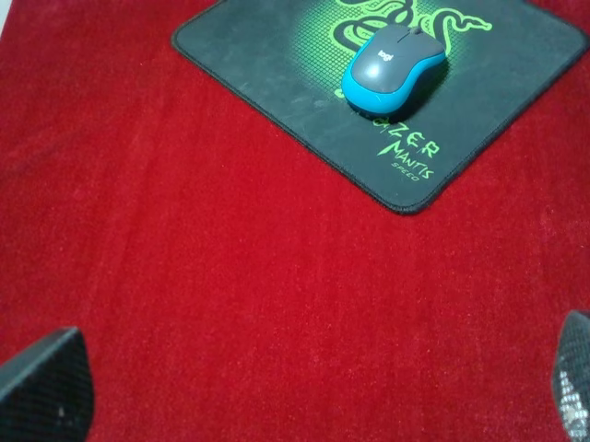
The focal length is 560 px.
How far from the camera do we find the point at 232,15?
0.509 metres

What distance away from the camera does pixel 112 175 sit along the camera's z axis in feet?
1.404

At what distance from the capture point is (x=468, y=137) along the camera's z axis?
42.7cm

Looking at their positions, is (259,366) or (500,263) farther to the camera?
(500,263)

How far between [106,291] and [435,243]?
0.739 feet

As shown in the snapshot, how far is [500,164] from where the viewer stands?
41.6 cm

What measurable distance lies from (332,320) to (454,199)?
12.7 cm

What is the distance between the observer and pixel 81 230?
40.4 centimetres

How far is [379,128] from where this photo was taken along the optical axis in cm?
43.5

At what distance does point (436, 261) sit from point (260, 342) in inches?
5.08

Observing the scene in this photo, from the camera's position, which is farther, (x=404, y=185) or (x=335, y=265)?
(x=404, y=185)

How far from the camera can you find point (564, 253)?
0.377 metres

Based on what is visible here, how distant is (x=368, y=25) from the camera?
0.493 meters

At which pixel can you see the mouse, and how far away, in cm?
[391, 63], 42.0 cm

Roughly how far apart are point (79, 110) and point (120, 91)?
36 millimetres

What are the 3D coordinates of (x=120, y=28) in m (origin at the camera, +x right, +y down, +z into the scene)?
(-0.158, -0.173, 0.513)

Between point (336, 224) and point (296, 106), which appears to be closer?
point (336, 224)

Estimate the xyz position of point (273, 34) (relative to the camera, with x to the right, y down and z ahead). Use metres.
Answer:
(-0.018, -0.161, 0.494)
